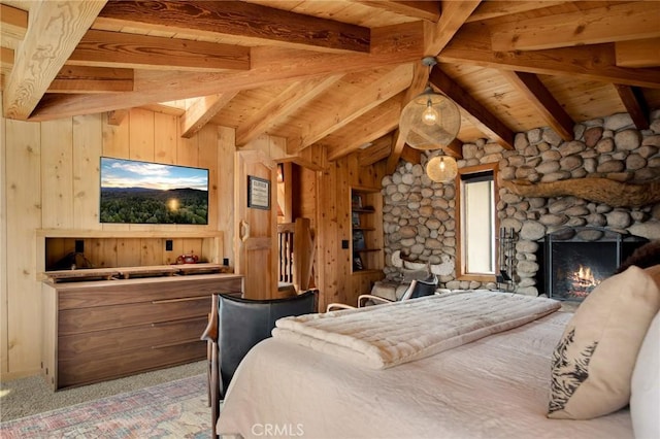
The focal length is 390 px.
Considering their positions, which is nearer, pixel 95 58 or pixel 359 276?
pixel 95 58

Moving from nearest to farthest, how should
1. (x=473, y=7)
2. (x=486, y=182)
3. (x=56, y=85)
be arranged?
(x=473, y=7)
(x=56, y=85)
(x=486, y=182)

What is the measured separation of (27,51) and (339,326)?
89.6 inches

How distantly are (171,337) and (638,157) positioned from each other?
15.8 feet

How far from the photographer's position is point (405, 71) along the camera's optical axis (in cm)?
361

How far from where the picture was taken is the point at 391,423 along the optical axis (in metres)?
1.09

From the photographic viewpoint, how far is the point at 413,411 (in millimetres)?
1074

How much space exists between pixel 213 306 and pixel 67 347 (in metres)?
1.73

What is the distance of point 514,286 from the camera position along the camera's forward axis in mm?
4629

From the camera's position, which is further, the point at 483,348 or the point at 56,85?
the point at 56,85

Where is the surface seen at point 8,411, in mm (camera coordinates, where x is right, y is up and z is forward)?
(-2197, -1315, 2646)

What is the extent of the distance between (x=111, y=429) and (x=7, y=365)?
5.31 feet

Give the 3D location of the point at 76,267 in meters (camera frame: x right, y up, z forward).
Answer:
(-2.34, -0.44, 3.58)

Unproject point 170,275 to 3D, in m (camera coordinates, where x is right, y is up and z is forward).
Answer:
(-1.57, -0.56, 3.82)

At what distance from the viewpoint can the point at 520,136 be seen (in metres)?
4.71

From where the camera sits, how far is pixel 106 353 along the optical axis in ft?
10.4

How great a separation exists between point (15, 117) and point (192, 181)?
157 centimetres

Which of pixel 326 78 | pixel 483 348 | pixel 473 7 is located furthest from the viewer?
pixel 326 78

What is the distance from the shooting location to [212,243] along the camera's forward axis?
447 centimetres

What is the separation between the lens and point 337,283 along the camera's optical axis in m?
5.65

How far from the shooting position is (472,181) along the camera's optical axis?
5.34 metres

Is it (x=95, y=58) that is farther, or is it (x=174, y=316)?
(x=174, y=316)

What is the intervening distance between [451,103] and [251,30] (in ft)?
4.67
